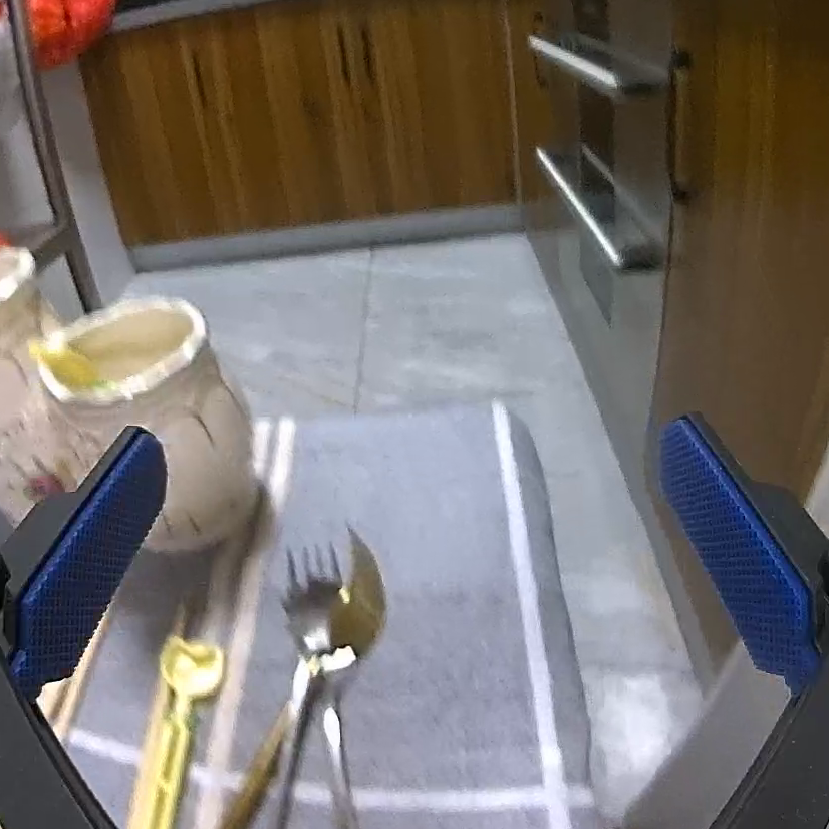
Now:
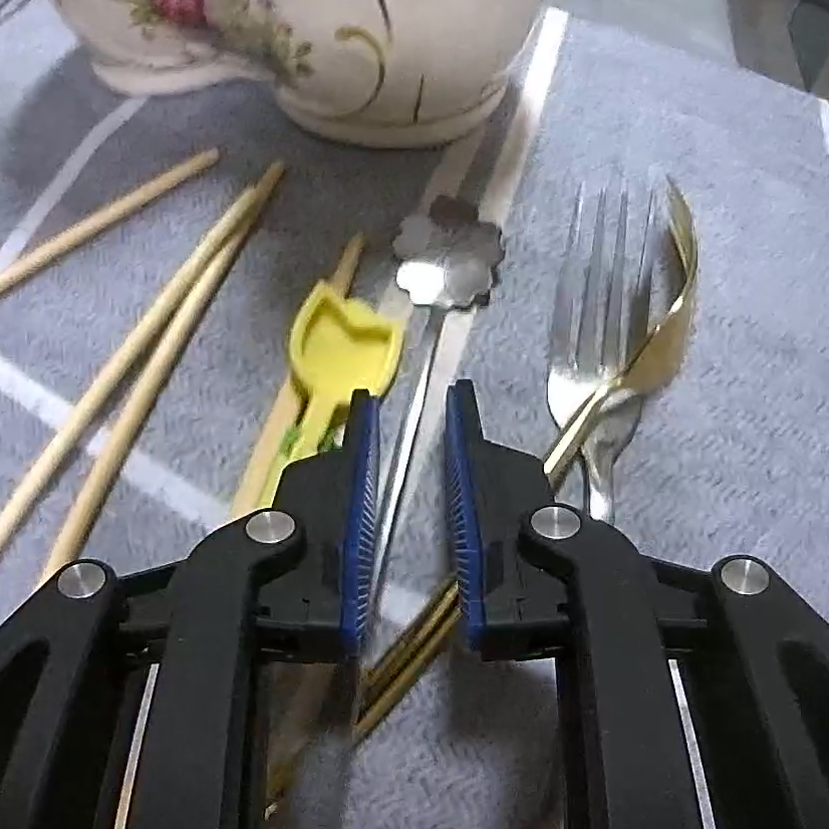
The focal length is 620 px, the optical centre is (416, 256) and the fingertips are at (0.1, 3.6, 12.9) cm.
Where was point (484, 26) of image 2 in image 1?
[212, 480]
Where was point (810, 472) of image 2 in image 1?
[482, 665]
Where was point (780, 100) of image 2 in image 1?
[456, 422]
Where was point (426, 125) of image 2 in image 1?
[207, 533]
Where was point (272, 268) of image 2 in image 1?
[140, 630]
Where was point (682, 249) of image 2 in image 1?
[361, 568]
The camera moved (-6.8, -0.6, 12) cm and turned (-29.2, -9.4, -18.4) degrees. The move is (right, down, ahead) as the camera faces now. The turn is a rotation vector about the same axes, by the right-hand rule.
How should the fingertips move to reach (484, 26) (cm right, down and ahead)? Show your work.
In image 1: (212, 480)
Lens distortion: too large to triangulate
Depth by eye: about 14.5 cm
Right of the camera: about 1.7 cm
Down from the camera: about -5.7 cm
Offset = (right, down, depth) - fingertips = (1.7, -5.7, 14.5) - (0.1, 3.6, 12.9) = (1.6, -9.3, 1.6) cm
If I closed now, would that point be between the fingertips? no
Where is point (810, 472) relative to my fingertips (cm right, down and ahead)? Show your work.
In image 1: (482, 665)
Lens distortion: too large to triangulate
Depth by eye: about 12.2 cm
Right of the camera: about 9.6 cm
Down from the camera: about 5.3 cm
Offset = (right, down, depth) - fingertips = (9.6, 5.3, 12.2) - (0.1, 3.6, 12.9) = (9.5, 1.7, -0.7) cm
If I closed now, would that point be between the fingertips? no
